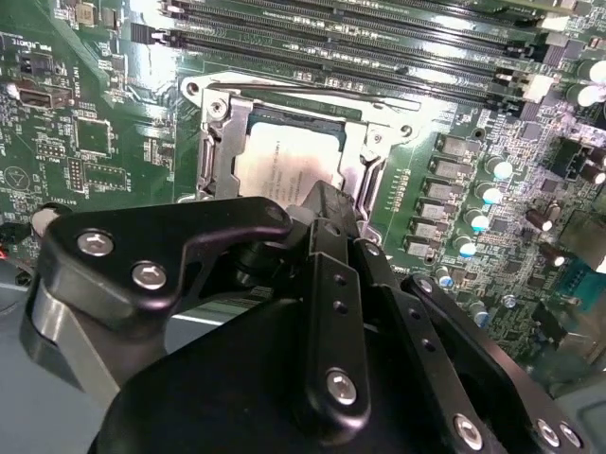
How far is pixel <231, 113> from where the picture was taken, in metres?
The camera is 0.161 metres from pixel <231, 113>.

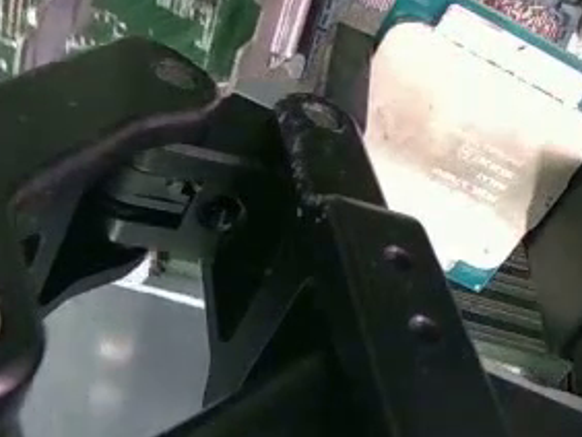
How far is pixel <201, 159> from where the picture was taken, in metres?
The camera is 0.110 metres from pixel <201, 159>.

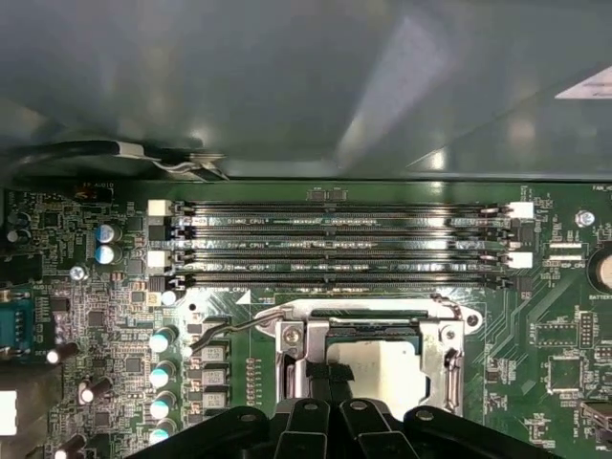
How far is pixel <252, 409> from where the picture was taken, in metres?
The camera is 0.108 metres from pixel <252, 409>.

